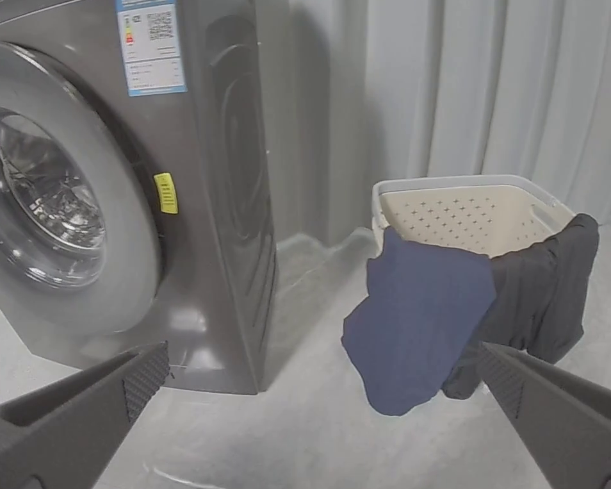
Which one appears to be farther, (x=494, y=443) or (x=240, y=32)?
(x=494, y=443)

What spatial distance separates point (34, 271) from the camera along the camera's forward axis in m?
0.50

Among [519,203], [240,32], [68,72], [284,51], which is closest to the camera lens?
[68,72]

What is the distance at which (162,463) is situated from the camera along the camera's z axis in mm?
557

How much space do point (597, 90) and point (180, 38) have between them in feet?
3.69

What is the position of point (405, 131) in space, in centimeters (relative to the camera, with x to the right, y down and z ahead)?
(27.3, -30.2, 84.9)

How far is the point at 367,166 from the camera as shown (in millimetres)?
992

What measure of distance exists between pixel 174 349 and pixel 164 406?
0.18 m

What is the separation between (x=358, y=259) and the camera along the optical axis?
40.39 inches

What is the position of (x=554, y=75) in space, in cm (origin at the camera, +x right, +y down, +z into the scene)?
(75.4, -47.6, 76.2)

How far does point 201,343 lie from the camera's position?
1.828 ft

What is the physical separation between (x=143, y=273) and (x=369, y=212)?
0.81 metres

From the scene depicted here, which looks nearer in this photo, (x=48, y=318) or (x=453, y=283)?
(x=453, y=283)

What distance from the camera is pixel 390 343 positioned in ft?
1.74

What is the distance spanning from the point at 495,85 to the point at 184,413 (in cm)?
112.5

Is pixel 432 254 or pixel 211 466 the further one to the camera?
pixel 211 466

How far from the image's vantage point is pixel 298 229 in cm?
111.8

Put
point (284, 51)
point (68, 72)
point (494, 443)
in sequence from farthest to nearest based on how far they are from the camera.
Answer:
point (284, 51) > point (494, 443) > point (68, 72)

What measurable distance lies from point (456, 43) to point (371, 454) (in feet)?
3.17

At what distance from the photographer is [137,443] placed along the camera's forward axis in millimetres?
585

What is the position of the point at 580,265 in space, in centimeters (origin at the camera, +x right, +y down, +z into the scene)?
(46.7, 5.4, 47.4)

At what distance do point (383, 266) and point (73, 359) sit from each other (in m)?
0.70

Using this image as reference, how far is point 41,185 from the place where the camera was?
0.49m
